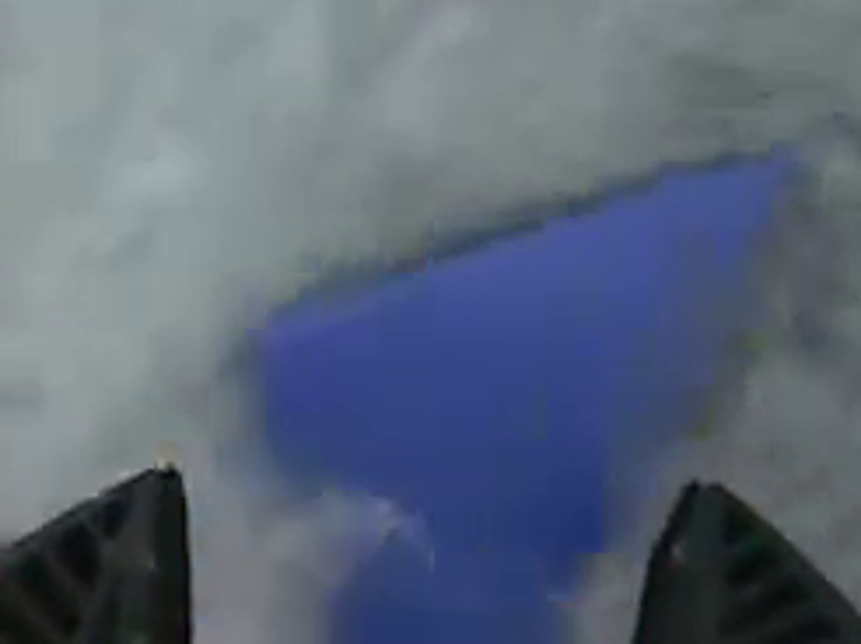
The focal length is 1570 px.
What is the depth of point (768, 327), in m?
0.140
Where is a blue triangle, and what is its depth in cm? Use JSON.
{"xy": [530, 358], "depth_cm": 13.0}
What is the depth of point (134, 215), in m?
0.141
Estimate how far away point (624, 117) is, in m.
0.140
